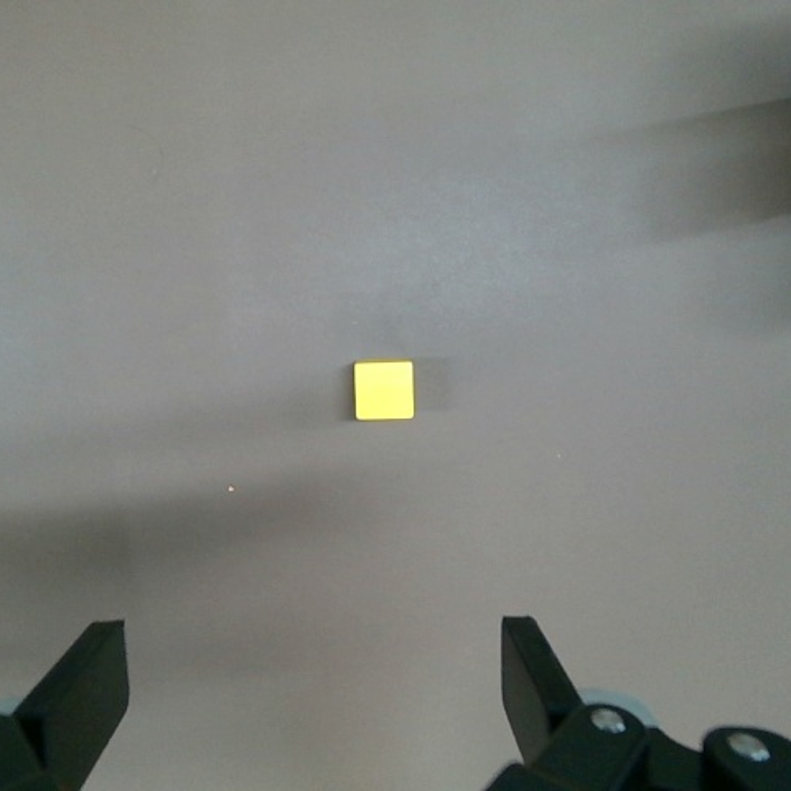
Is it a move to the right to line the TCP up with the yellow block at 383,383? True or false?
True.

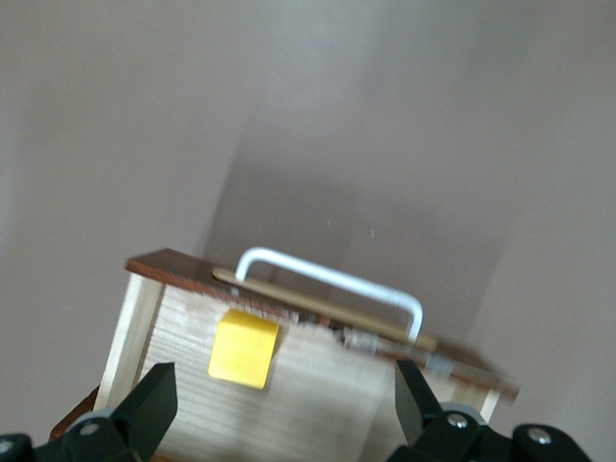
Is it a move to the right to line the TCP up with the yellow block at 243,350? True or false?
False.

